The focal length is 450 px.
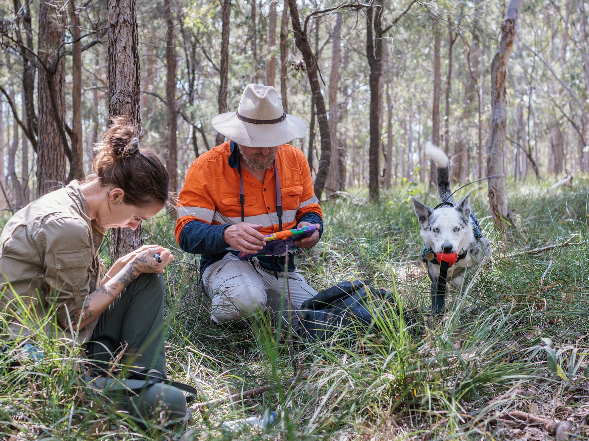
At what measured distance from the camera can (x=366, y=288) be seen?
254 centimetres

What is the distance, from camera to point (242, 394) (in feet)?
7.06

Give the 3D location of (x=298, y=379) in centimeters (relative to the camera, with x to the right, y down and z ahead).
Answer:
(2, 78, 222)

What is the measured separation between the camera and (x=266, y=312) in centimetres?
327

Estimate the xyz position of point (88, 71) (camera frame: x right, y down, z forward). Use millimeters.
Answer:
(-4756, -3442, 10401)

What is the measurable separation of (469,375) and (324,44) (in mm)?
10424

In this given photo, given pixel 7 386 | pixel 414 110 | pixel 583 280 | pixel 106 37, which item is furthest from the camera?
pixel 414 110

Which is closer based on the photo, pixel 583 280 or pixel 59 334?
pixel 59 334

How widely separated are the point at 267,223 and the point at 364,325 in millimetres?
1154

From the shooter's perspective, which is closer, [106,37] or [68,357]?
[68,357]

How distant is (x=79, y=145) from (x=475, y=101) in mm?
20448

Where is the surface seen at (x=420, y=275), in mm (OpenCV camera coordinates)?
(1094, 480, 3952)

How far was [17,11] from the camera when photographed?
650 cm

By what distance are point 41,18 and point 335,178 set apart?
7678 millimetres

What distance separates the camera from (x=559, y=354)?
7.56 ft

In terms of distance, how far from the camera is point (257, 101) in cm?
322

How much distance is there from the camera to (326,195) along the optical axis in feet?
29.4

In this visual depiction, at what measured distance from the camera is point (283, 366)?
239 cm

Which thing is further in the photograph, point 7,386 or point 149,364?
point 149,364

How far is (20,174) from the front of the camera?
39.9 meters

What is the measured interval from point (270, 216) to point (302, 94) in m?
13.4

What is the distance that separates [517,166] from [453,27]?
15.1 m

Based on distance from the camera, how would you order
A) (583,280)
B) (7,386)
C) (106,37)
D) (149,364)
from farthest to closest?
(106,37) → (583,280) → (149,364) → (7,386)
